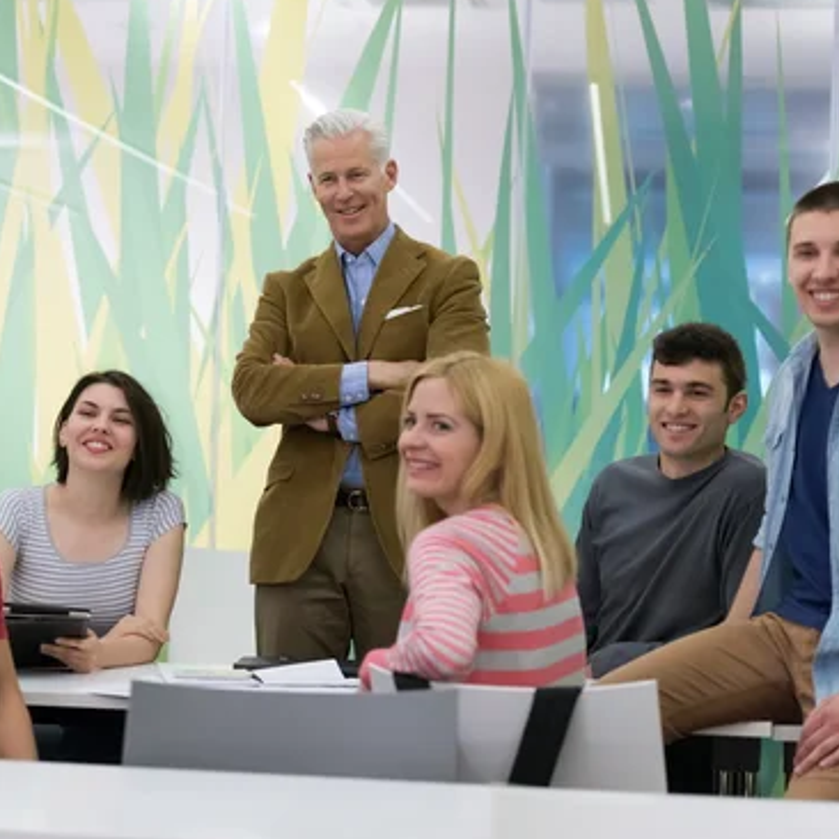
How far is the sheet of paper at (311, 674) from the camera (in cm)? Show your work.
Opposite edges: (253, 676), (355, 677)
Physical size ≈ 17.4 cm
Size in the image = sqrt((355 - 253)^2 + (677 - 676)^2) = 102 px
Focal length ≈ 1720 px
Depth = focal length * physical size / size in the image = 1720 * 17.4 / 102 = 293.4 cm
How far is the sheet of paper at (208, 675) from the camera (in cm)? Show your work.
Opposite edges: (161, 672), (251, 675)
Physical size ≈ 15.9 cm
Size in the image = sqrt((251 - 161)^2 + (675 - 672)^2) = 90 px
Depth = focal length * physical size / size in the image = 1720 * 15.9 / 90 = 303.9 cm
